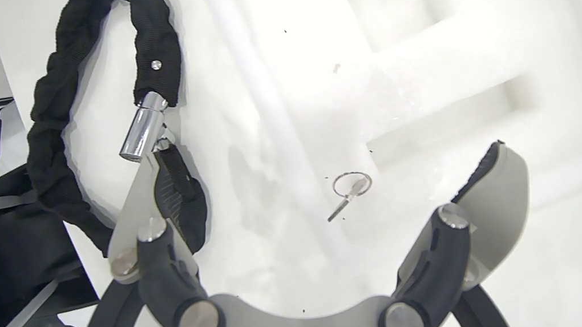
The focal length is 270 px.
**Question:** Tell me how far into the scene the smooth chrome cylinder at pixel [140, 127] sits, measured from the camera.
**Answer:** I'd say 7.1 inches.

